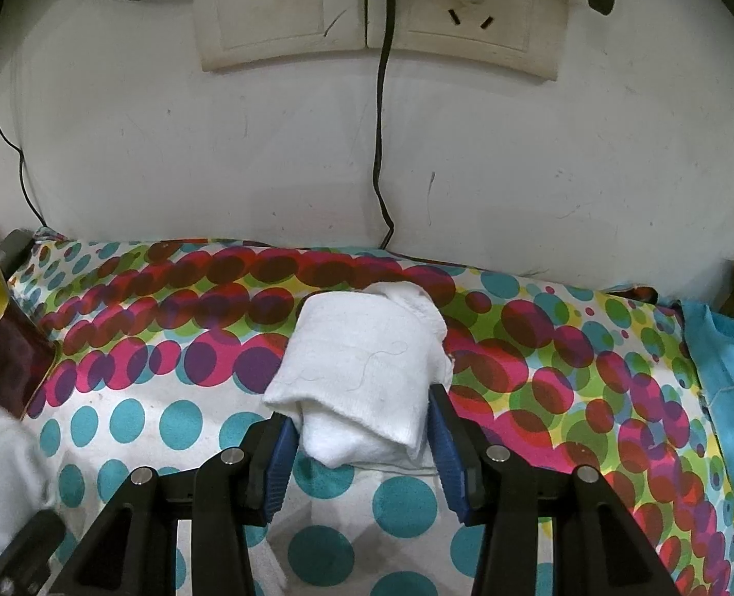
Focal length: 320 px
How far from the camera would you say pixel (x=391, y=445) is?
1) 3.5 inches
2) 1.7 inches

1

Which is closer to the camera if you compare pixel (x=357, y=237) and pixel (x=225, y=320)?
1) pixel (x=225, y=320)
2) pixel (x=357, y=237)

1

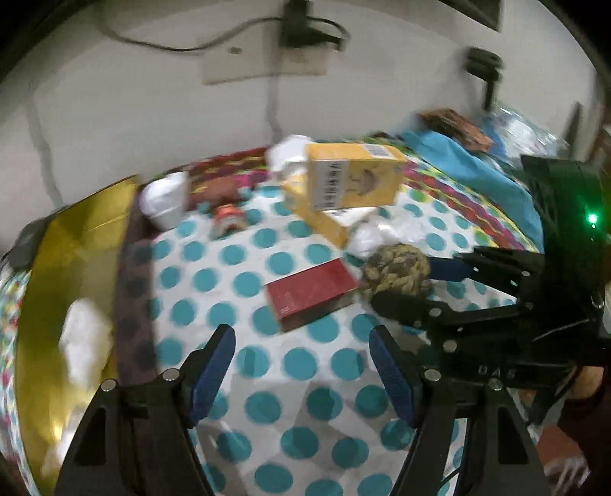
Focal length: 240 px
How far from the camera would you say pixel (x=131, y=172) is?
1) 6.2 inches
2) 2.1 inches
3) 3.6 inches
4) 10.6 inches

4

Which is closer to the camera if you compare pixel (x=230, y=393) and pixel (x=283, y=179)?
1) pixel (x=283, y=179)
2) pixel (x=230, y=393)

2

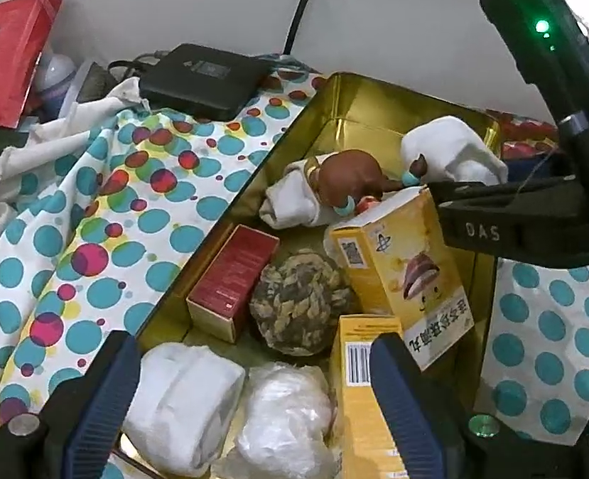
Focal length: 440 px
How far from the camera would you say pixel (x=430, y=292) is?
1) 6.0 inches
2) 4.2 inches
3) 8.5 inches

3

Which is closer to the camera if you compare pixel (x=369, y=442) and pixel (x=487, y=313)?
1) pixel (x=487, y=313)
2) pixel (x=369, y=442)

2

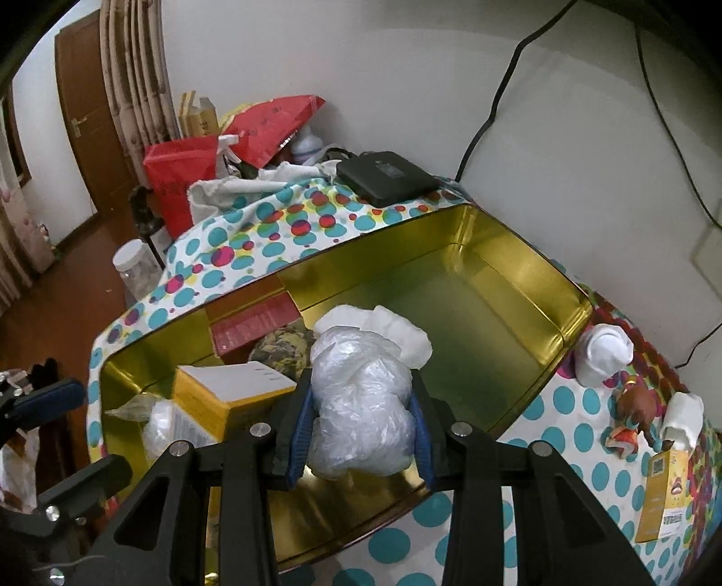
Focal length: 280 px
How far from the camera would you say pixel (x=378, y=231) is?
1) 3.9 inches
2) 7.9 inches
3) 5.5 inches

2

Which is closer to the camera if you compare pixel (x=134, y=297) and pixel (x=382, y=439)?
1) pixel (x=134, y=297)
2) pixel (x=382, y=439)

2

